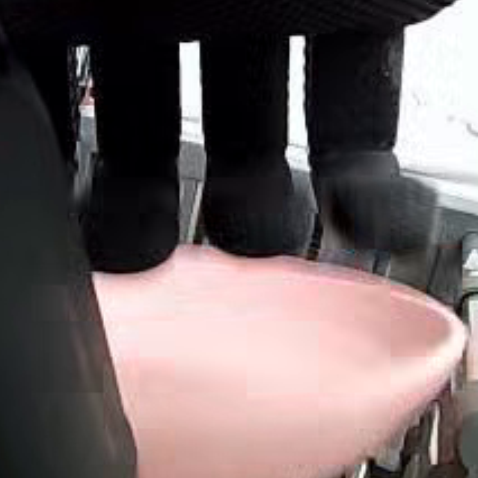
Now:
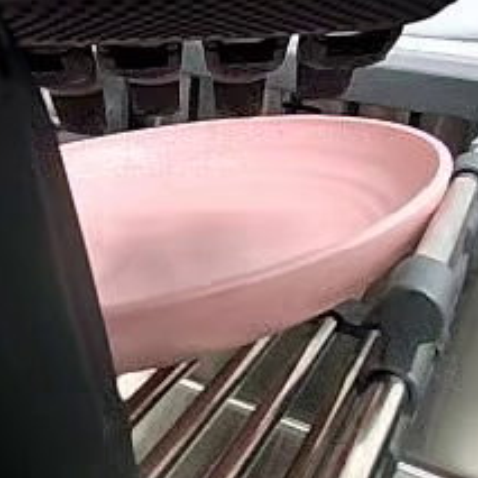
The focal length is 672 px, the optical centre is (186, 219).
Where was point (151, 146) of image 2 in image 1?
hidden
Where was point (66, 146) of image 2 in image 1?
hidden
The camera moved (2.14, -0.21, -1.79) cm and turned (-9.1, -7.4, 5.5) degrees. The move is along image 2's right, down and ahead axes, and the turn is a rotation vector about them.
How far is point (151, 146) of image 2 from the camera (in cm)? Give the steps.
Same point in image 1: hidden, so can't triangulate
Estimated depth ≈ 27.2 cm
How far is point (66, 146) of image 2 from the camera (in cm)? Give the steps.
Same point in image 1: hidden, so can't triangulate
Estimated depth ≈ 26.6 cm
